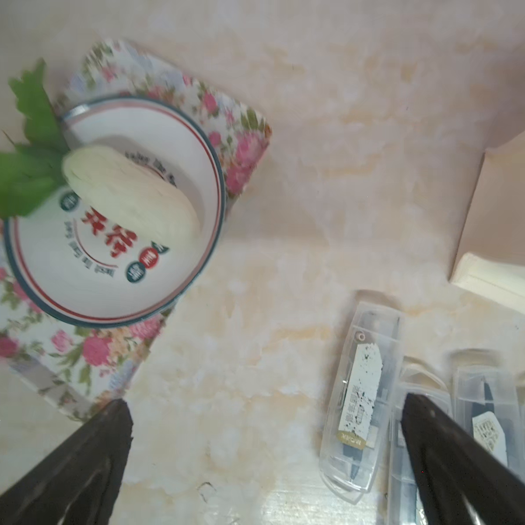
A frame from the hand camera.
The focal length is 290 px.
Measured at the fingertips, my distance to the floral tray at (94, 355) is 22.4 cm.
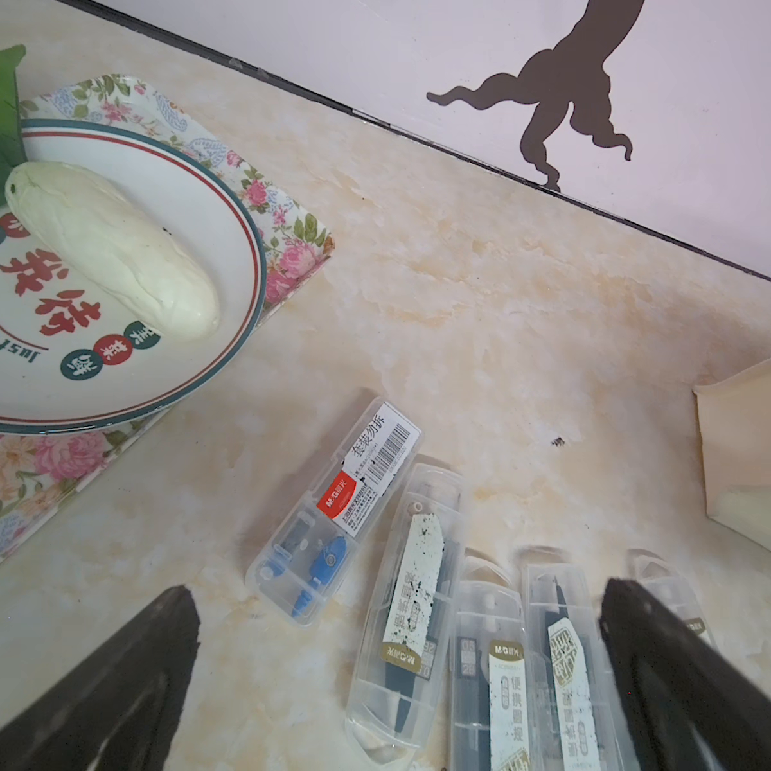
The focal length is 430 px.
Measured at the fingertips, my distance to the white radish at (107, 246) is 21.7 cm.
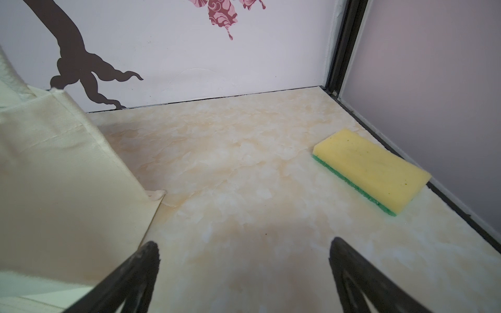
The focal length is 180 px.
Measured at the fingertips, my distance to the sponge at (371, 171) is 20.7 cm.
